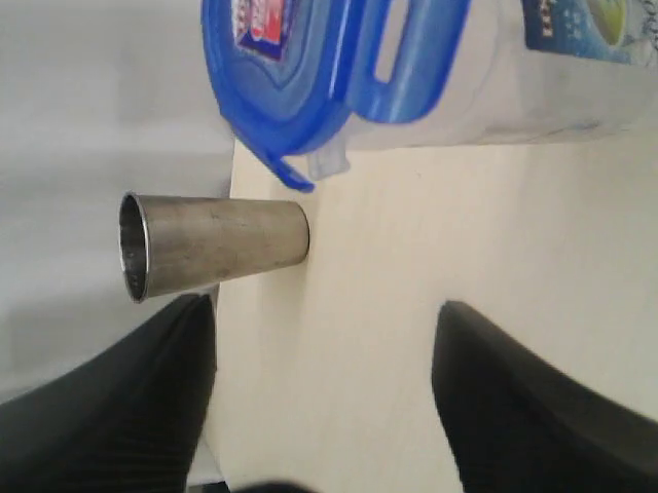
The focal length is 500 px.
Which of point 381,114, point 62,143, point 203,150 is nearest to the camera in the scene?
point 381,114

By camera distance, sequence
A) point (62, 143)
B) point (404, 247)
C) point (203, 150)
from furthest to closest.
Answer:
point (203, 150), point (62, 143), point (404, 247)

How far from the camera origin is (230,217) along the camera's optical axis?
399mm

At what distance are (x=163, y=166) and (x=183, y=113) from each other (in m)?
0.06

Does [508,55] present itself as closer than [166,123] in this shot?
Yes

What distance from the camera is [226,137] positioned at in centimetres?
57.6

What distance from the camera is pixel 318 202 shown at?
17.35 inches

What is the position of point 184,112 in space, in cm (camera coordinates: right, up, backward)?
(-15.2, 11.8, -54.0)

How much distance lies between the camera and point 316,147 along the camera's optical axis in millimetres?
129

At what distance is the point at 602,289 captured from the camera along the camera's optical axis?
0.768ft

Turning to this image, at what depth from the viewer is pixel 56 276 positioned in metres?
0.53

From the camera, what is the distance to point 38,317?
0.54m

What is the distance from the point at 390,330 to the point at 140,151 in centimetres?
32.8

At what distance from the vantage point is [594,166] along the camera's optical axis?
23.3 centimetres

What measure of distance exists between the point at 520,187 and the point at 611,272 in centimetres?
6.1

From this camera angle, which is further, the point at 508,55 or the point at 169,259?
the point at 169,259

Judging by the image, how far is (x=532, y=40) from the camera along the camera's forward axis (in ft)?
0.45

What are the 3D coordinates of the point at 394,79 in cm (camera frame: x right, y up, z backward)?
(1.5, 3.2, -11.3)

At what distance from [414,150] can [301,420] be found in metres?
0.30

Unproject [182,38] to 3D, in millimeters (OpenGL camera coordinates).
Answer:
(-145, 185, -509)

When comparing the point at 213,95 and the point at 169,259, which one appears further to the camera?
the point at 213,95

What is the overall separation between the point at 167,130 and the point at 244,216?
0.623ft

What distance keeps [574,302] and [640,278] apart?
0.111ft
